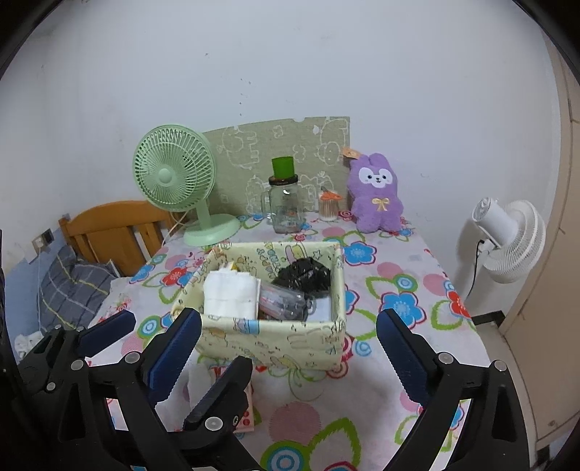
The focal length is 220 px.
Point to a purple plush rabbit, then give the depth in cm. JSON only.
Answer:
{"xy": [374, 193], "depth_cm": 50.4}

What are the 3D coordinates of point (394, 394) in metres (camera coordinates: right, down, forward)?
(0.127, 0.173, 0.202)

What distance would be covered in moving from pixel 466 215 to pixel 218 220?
0.85 metres

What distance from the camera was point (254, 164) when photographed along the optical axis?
2.038 feet

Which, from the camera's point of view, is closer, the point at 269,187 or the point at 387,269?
the point at 387,269

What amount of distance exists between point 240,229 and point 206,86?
17.74 inches

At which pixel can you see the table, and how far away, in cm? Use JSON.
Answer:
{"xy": [398, 275], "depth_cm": 38.2}

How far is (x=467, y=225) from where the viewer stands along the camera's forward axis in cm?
62.8

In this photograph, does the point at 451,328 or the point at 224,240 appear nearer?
the point at 451,328

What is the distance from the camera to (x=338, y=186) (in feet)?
2.07

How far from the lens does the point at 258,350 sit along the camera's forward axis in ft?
0.76

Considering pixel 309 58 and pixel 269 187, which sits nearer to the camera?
pixel 309 58

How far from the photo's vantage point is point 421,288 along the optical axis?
0.34m

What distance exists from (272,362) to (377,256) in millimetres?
311

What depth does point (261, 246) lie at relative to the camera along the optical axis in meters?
0.34

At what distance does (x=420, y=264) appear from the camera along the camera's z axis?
0.40 meters

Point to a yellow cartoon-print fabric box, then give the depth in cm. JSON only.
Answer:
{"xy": [276, 340], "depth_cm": 21.2}

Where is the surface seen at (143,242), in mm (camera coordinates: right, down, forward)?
(-592, -23, 778)

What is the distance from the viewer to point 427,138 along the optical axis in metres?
0.51

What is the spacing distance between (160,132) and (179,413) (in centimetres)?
50.6
